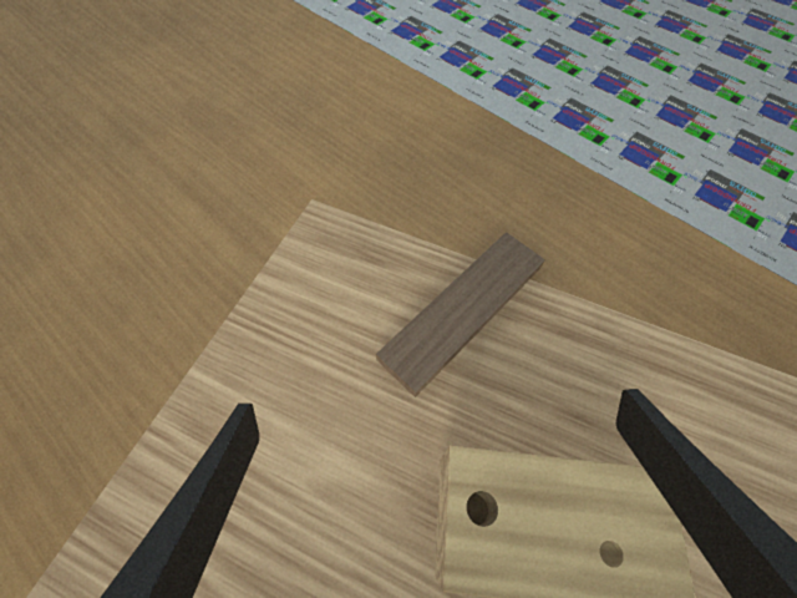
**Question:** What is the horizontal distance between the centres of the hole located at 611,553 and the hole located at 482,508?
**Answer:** 42 mm

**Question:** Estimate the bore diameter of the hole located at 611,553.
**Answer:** 7 mm

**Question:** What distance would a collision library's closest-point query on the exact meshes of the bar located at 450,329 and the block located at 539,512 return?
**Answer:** 29 mm

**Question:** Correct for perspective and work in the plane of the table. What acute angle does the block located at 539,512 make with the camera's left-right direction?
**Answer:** 6 deg

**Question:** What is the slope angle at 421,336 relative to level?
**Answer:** 0 deg

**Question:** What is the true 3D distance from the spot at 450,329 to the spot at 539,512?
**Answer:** 87 mm

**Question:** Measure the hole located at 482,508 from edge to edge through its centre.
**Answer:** 11 mm

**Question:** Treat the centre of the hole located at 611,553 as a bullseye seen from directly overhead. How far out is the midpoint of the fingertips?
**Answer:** 68 mm

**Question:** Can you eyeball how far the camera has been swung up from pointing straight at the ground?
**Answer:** 28 deg

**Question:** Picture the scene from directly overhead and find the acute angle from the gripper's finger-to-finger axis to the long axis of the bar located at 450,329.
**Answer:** 44 deg

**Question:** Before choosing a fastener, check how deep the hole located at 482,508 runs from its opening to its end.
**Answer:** 18 mm

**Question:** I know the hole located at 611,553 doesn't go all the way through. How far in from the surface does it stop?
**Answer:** 3 mm

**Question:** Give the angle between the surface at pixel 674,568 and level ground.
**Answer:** 0 deg

